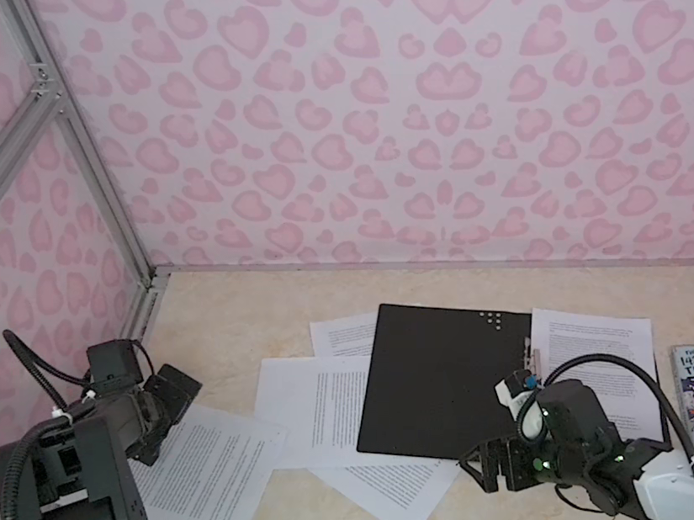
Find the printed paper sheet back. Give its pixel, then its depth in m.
(338, 337), 1.129 m
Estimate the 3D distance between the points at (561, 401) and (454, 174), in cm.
54.5
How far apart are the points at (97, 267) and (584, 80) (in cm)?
88.9
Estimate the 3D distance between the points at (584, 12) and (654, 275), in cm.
52.5
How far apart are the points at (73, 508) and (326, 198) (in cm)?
75.3
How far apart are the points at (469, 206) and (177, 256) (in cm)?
58.9
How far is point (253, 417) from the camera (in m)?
1.036
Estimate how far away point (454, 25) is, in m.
0.926
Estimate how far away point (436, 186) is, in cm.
113.1
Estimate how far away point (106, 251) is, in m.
1.154
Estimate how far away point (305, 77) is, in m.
0.978
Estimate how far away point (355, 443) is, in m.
0.987
